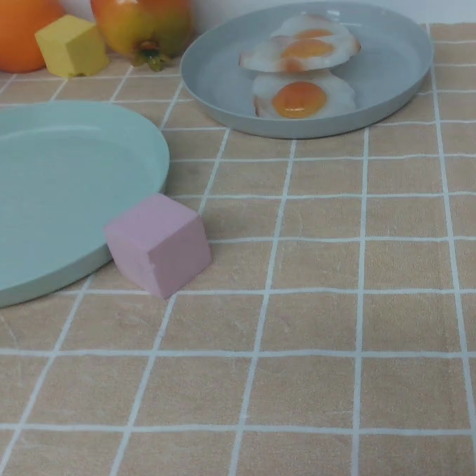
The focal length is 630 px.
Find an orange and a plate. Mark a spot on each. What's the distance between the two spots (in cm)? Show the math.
Orange: at (4, 22), depth ≈ 49.5 cm
Plate: at (384, 72), depth ≈ 48.2 cm
Offset across the image ≈ 29.7 cm
Depth offset = 49.5 − 48.2 = 1.3 cm
Straight-line distance = √(offset across the image² + depth offset²) = √(29.7² + 1.3²) = 29.7 cm
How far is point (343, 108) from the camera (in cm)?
43.8
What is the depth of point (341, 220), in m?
0.362
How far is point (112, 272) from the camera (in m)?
0.342
